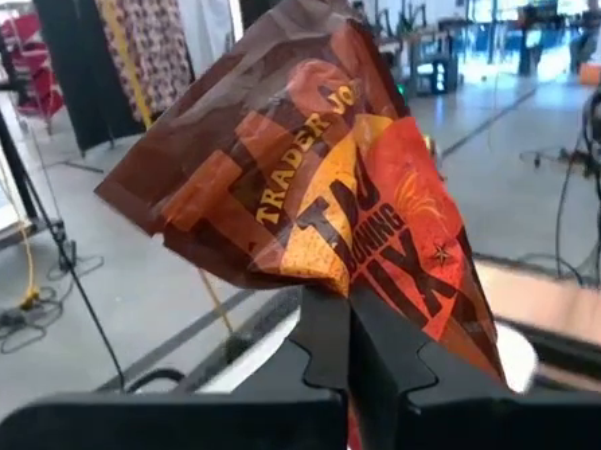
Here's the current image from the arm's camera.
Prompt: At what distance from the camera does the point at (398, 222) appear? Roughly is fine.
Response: Looks like 12cm.

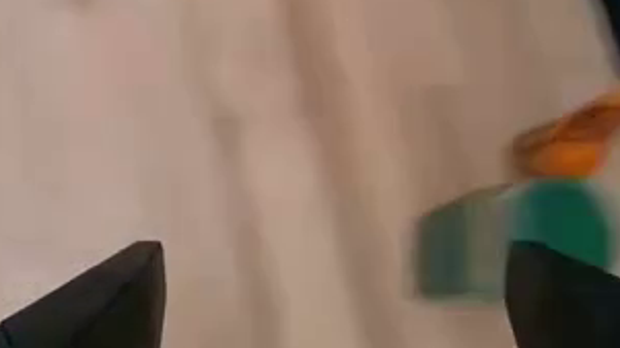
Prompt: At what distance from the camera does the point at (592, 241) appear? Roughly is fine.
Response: Looks like 25cm.

